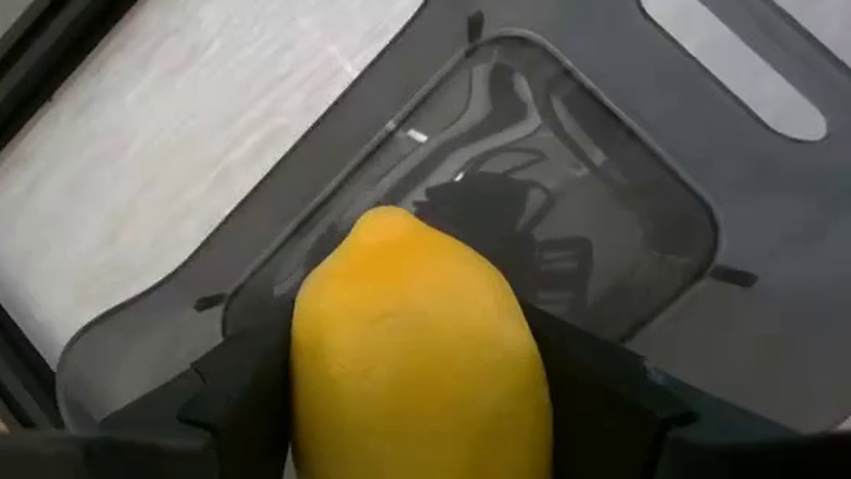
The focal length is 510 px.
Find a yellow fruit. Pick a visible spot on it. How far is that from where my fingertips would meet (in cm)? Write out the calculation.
Where the fingertips would meet: pixel (403, 334), depth: about 11.0 cm
Yellow fruit: pixel (423, 405), depth: about 7.9 cm
Forward = object depth - fingertip depth = 7.9 - 11.0 = -3.1 cm
Right of the fingertips: about 0.0 cm
Down from the fingertips: about 0.6 cm
Straight-line distance = sqrt(forward^2 + right^2 + down^2) = sqrt((-3.1)^2 + 0.0^2 + 0.6^2) = 3.2 cm
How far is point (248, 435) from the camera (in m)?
0.07
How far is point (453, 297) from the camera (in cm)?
8.6
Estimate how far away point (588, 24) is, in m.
0.19
